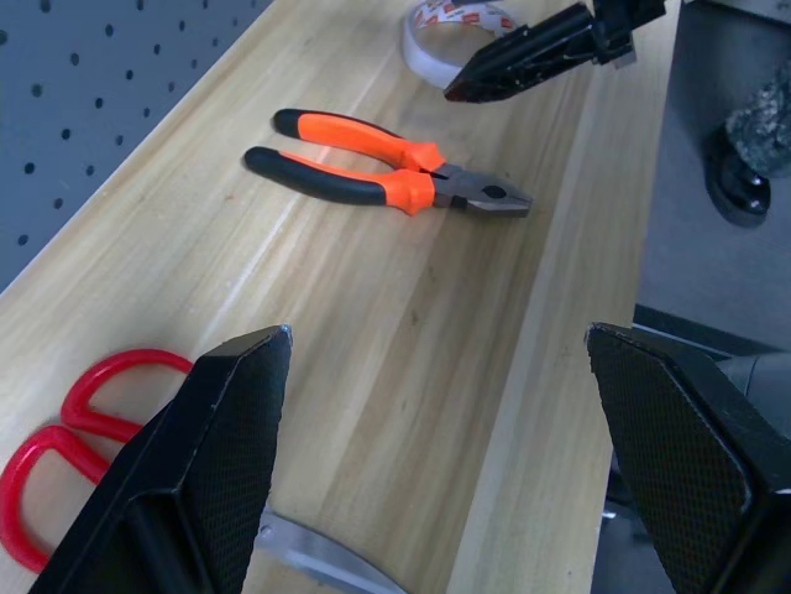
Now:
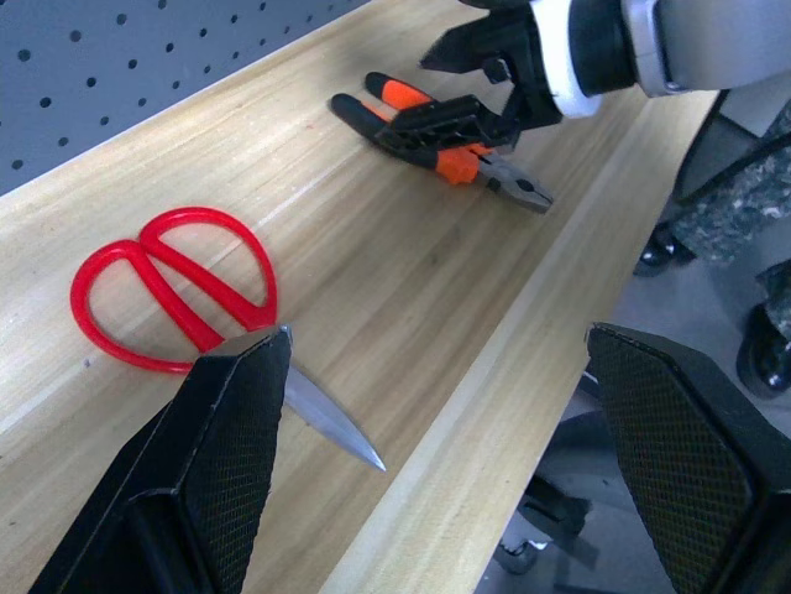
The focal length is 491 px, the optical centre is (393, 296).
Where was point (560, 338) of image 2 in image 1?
[584, 366]
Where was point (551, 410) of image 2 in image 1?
[597, 462]
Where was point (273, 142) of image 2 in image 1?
[191, 233]
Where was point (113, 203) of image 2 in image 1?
[25, 376]
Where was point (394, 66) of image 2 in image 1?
[305, 89]
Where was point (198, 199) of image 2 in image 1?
[121, 338]
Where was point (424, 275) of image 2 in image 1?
[407, 341]
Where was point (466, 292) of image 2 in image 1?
[461, 346]
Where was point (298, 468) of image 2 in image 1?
out of view
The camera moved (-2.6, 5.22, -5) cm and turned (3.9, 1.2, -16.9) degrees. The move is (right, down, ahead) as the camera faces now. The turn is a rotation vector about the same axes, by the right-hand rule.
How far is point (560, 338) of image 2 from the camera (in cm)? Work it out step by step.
Match in image 1: (584, 366)
Lens distortion: small
Corrected for the turn = (584, 366) rotated by (-3.9, -1.2, 16.9) degrees = (542, 451)
Disparity in y = 451 - 338 = 113 px
Pixels from centre = 451 - 296 = 155 px
Depth = (focal length · move down - pixels from centre · move ahead) / disparity = (491 · 5.22 - 155 · (-5)) / 113 = (2563.02 - (-775)) / 113 = 3338.02 / 113 = 29.5 cm
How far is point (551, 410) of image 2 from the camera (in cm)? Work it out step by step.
Match in image 1: (597, 462)
Lens distortion: small
Corrected for the turn = (597, 462) rotated by (-3.9, -1.2, 16.9) degrees = (528, 551)
Disparity in y = 551 - 410 = 141 px
Pixels from centre = 551 - 296 = 255 px
Depth = (focal length · move down - pixels from centre · move ahead) / disparity = (491 · 5.22 - 255 · (-5)) / 141 = (2563.02 - (-1275)) / 141 = 3838.02 / 141 = 27.2 cm
